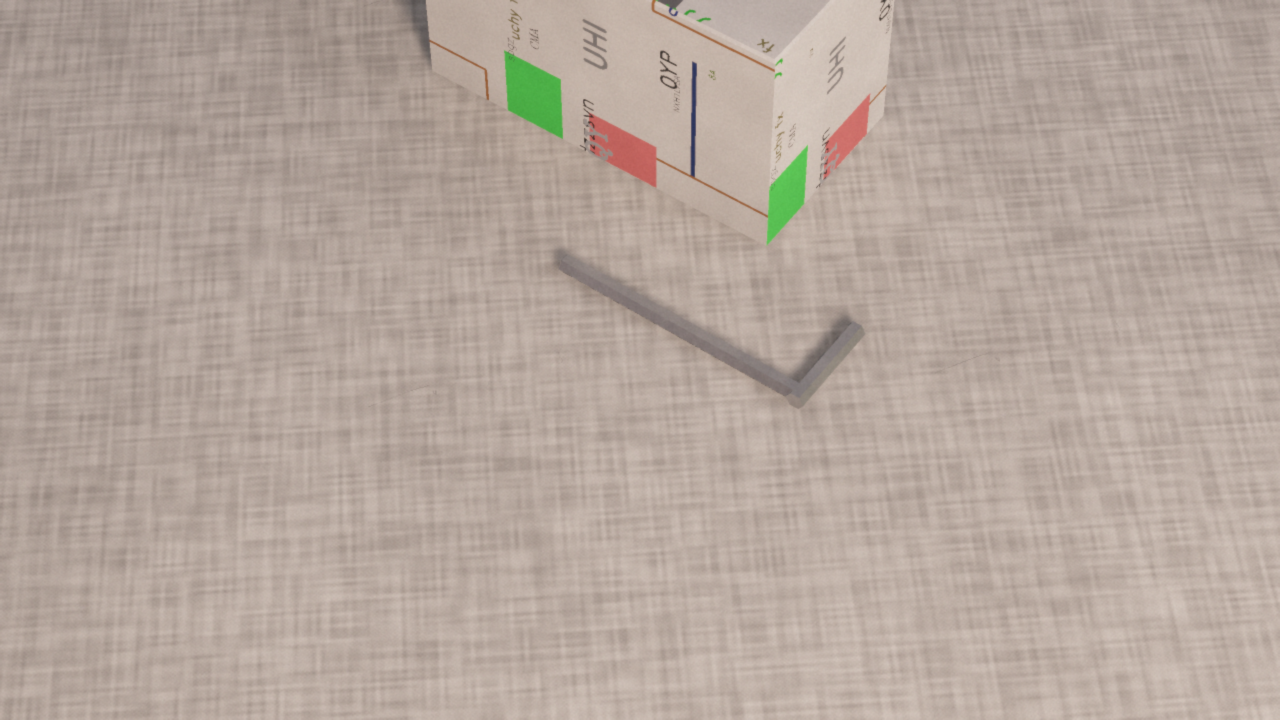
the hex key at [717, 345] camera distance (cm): 76
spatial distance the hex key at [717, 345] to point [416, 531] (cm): 10
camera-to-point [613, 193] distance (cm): 80
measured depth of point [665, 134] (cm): 78
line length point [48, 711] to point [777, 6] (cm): 27
